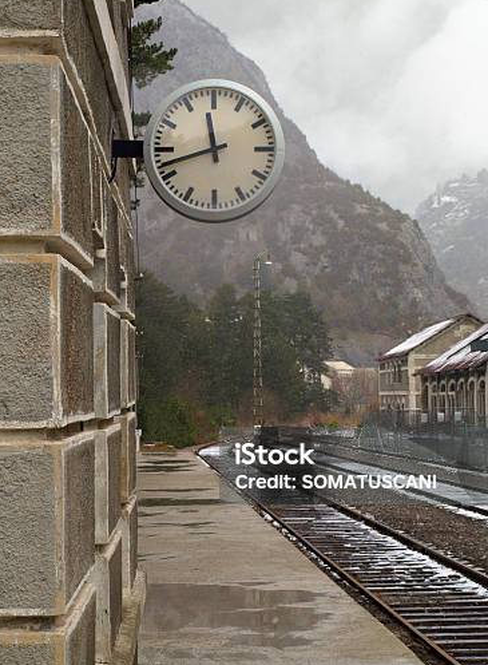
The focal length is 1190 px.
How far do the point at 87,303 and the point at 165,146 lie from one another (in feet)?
7.81

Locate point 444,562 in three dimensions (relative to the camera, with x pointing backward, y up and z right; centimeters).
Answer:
(-1681, -325, 283)

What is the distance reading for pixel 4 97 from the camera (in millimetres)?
3440

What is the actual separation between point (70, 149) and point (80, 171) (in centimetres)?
33

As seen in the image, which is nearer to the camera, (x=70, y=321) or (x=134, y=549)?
(x=70, y=321)

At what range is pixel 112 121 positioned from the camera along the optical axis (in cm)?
639

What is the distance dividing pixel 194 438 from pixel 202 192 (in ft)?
186

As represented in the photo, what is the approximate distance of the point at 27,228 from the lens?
11.1ft

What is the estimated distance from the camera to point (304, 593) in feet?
40.9

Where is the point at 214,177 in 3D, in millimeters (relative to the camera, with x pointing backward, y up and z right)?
(-6636, 865, -164)

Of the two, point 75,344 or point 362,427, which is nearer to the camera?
point 75,344

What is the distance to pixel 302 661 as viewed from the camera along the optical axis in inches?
346

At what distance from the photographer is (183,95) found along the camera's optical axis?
21.4ft

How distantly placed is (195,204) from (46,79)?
3.16 metres

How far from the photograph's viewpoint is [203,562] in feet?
48.9

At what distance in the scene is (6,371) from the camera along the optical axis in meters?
3.38

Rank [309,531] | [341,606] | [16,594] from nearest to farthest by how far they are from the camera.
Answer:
[16,594] < [341,606] < [309,531]

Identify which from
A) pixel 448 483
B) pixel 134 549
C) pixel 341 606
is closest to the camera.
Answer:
pixel 134 549

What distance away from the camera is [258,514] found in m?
22.8

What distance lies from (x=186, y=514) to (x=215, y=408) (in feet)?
189

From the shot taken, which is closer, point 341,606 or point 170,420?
point 341,606

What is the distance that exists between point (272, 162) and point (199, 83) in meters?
0.59

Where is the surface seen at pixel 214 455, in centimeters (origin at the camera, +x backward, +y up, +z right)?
(-5131, -530, -127)
